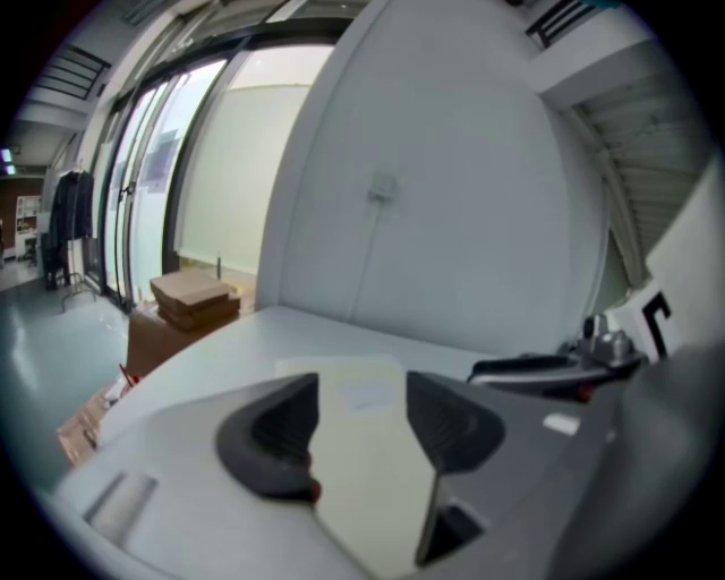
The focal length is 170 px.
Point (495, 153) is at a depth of 50cm.
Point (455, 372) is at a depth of 44cm.
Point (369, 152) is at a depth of 50cm.
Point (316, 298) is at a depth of 61cm.
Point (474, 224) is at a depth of 58cm.
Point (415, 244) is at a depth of 59cm.
